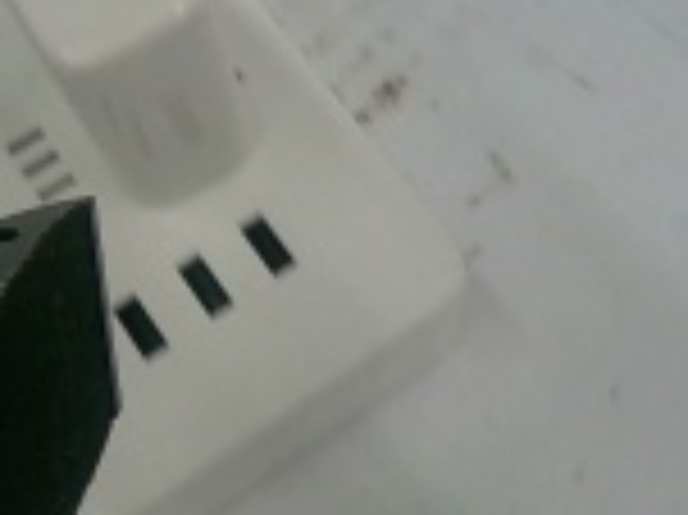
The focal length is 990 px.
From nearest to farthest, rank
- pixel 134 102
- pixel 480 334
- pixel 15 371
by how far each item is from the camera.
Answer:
pixel 15 371
pixel 134 102
pixel 480 334

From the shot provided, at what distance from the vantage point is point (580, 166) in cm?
22.3

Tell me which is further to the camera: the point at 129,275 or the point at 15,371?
the point at 129,275

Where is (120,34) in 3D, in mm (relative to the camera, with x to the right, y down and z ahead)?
(-34, -34, 154)

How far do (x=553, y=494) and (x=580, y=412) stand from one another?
18 mm

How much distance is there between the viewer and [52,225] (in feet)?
0.34

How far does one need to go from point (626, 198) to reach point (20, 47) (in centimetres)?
13.2

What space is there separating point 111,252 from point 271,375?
1.52 inches

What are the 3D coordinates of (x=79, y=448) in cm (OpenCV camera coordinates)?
(-2.7, 2.0, 10.3)

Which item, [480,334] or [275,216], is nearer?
[275,216]

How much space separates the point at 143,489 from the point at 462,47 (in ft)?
0.42

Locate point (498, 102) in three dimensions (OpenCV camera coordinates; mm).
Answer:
(36, -35, 230)

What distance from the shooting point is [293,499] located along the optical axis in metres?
0.20

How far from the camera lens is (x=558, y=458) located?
0.20 meters

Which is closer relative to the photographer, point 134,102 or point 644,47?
point 134,102

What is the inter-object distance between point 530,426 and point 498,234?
0.142 ft

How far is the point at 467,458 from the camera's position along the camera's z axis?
7.80 inches

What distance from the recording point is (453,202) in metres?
0.22

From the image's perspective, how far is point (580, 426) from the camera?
19.9 centimetres

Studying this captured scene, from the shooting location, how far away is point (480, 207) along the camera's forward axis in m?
0.22

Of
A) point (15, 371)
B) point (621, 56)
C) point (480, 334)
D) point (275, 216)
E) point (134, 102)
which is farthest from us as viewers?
point (621, 56)

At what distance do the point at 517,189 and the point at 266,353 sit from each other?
77 mm

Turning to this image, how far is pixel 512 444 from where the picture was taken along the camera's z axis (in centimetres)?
19.9
